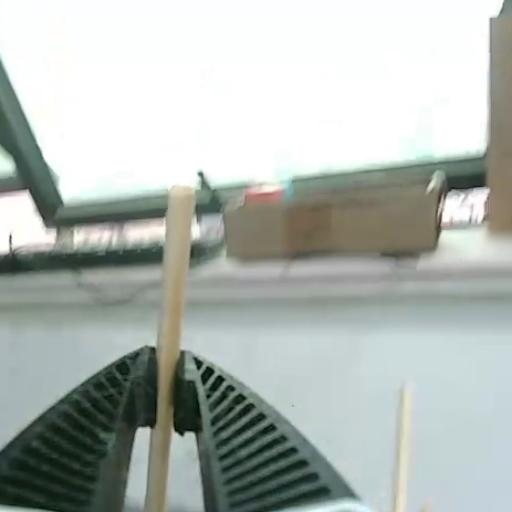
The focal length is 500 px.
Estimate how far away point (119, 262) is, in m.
0.523
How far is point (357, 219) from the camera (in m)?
0.412
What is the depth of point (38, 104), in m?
0.868
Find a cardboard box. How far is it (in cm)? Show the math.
Position in the image: (390, 216)
Endpoints: (224, 225), (440, 211)
Size in the image = √((440 − 224)² + (225 − 211)²) = 216 px
True size ≈ 17.9 cm
Distance from the camera = focal length × true size ÷ size in the image = 500 × 17.9 ÷ 216 = 41.4 cm
